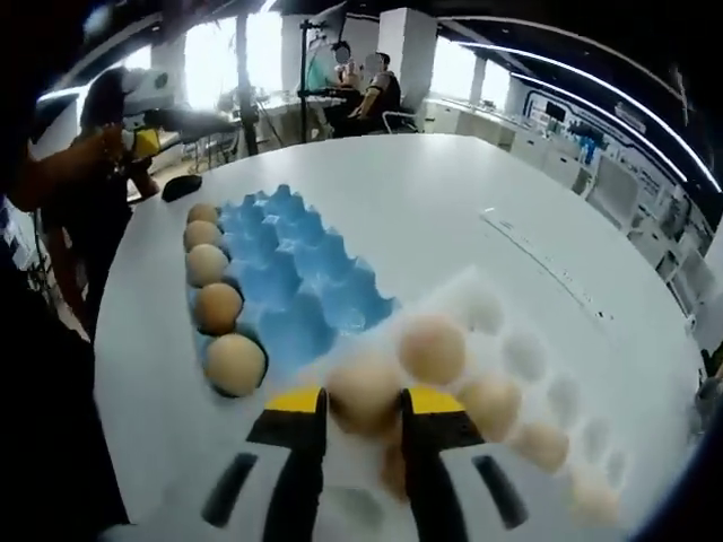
Along the camera's viewing axis, the surface at (223,409) is 10.7 cm out.
Of the surface at (393,304) and the surface at (565,299), the lower depth value goes to the surface at (393,304).
Measured from the camera, the closer of the surface at (555,288) and the surface at (261,341) is the surface at (261,341).
The distance between the lens and the surface at (487,243) is 27.6 cm.
The surface at (299,404) appears at a camera distance of 9.2 cm.
Measured point to point, the surface at (555,288) and the surface at (487,243) are 11.0 cm apart.
